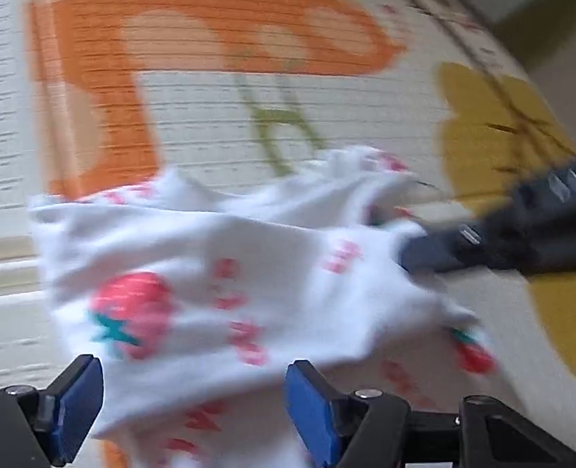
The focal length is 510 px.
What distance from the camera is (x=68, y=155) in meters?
0.270

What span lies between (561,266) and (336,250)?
11.8 cm

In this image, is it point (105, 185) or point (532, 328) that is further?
point (532, 328)

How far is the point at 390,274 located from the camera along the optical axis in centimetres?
25.4

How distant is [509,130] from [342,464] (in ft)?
1.673

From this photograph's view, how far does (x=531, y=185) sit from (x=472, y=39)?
511 mm

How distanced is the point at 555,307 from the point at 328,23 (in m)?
0.329

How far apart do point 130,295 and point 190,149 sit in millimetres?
131

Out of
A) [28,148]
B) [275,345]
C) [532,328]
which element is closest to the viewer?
[275,345]

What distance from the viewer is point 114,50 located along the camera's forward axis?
33.2 centimetres

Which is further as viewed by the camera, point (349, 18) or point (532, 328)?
point (349, 18)

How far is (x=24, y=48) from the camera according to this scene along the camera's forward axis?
301mm

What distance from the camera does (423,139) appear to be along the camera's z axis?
0.420 meters

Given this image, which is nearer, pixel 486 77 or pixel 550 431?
pixel 550 431

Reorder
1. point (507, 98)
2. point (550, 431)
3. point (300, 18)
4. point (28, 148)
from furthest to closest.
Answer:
point (507, 98)
point (300, 18)
point (550, 431)
point (28, 148)

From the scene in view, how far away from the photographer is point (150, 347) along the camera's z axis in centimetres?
19.7

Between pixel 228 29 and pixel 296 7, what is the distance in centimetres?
10.1

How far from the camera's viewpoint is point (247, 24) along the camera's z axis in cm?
41.2

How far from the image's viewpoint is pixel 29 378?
0.646 feet

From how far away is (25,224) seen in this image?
0.237m

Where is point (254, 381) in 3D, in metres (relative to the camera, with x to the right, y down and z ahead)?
(-0.014, 0.064, 0.217)

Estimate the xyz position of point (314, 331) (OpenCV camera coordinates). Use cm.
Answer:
(1.4, 4.7, 24.6)

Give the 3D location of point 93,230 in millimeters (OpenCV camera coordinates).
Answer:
(-88, -2, 220)
